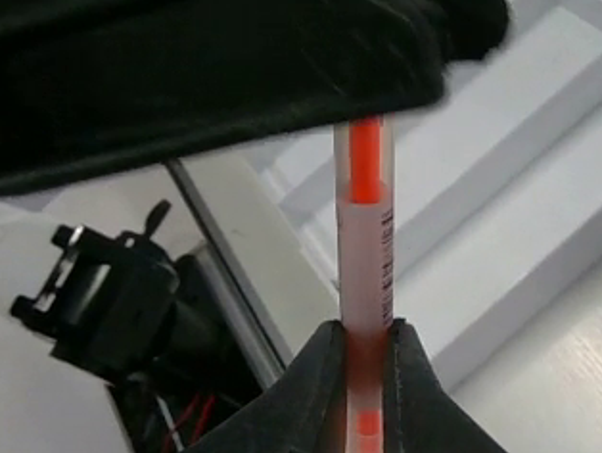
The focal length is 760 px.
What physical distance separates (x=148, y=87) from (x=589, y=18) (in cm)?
48.0

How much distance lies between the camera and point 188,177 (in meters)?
0.69

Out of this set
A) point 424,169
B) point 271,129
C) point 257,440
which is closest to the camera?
point 257,440

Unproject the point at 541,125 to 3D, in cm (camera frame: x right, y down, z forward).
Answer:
(15.6, -6.6, 47.6)

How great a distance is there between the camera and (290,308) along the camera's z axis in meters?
0.55

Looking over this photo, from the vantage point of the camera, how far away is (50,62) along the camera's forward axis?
0.12m

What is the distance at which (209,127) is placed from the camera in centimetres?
11.2

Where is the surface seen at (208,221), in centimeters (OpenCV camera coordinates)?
(-7.6, -0.4, 64.5)

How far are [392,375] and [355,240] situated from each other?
0.083ft

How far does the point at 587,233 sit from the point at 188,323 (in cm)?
26.5

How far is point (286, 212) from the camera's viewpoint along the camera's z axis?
567mm

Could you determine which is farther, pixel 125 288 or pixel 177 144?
pixel 125 288

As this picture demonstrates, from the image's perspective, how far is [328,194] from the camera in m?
0.57

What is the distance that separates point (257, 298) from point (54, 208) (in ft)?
0.99

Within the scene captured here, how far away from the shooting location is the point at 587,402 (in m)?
0.40

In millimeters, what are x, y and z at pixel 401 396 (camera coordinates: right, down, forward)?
(14, 23, 100)

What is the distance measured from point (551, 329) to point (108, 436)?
0.34 m

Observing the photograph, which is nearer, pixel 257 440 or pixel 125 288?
pixel 257 440

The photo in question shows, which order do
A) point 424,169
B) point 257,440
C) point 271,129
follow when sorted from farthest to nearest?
point 424,169
point 271,129
point 257,440

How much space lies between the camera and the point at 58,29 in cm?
11.7

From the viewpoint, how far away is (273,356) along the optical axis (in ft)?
1.76

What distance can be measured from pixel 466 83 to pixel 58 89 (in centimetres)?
47.6

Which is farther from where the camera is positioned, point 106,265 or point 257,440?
point 106,265
